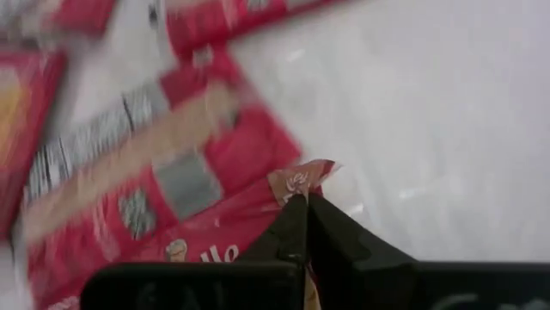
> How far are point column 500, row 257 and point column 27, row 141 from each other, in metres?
Straight line: 0.273 m.
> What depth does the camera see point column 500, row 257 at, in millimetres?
118 mm from the camera.
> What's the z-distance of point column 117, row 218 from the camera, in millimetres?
Roughly 145 mm from the viewpoint.
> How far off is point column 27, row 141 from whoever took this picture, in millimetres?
Roughly 181 mm.
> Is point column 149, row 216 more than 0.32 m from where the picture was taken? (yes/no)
no
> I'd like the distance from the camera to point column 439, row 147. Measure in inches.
Around 5.6 in.
